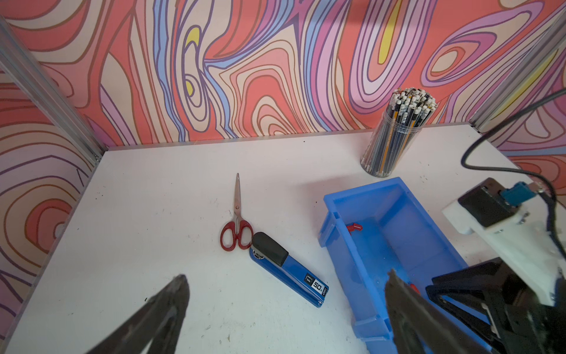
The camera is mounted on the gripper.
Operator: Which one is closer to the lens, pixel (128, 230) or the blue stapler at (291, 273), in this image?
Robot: The blue stapler at (291, 273)
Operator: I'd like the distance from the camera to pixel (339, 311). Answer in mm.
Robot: 326 millimeters
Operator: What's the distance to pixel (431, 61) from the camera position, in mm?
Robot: 528 millimeters
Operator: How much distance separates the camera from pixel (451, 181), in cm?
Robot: 51.2 centimeters
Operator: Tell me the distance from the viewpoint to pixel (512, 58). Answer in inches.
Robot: 22.1 inches
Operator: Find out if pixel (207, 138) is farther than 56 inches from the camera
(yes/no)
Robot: No
